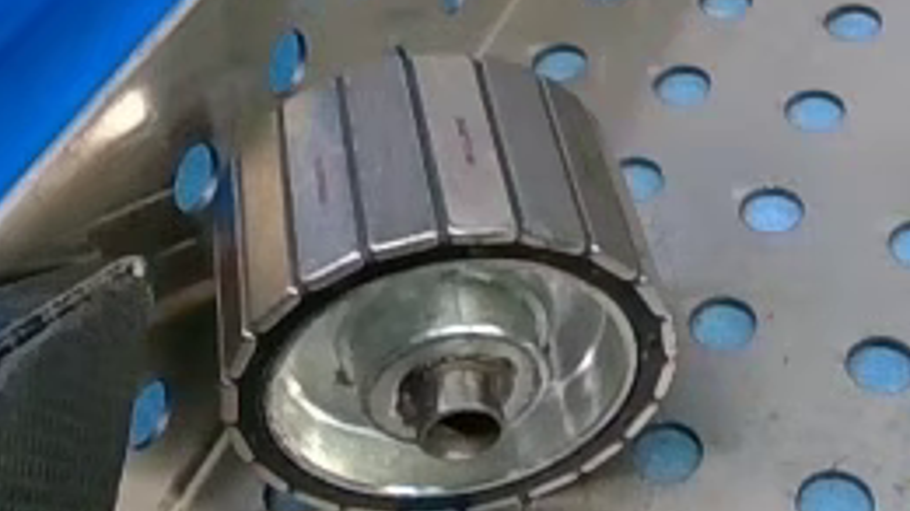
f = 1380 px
### Do you know how wide the metal roller seen at (x=439, y=306) is in centimeters? Tell me briefly.
Close to 3.3 cm.

